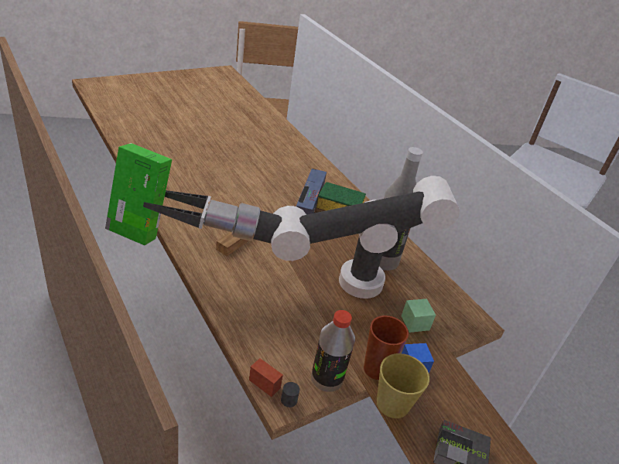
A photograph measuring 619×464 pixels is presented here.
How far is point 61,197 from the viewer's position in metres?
1.199

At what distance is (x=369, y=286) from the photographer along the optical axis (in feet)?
4.025

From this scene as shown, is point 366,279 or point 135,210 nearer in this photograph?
point 135,210

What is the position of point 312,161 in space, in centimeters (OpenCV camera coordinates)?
(0.8, -20.8, 167.1)

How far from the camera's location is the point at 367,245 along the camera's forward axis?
1157 millimetres

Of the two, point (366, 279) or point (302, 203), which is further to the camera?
point (302, 203)

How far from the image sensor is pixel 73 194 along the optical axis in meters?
1.153

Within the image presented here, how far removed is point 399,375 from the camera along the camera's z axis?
3.413 ft

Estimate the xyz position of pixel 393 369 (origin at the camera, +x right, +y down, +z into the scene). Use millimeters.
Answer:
(152, 249, 1032)

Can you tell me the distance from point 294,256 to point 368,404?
3.987 ft

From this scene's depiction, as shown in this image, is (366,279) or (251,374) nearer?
(251,374)

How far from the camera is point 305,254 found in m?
1.125

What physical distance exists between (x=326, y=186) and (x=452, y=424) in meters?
0.714

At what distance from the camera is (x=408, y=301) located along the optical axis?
1.190 metres

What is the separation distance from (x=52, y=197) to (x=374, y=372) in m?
0.866

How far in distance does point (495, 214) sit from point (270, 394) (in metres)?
0.858

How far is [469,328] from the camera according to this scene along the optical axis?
1222 mm
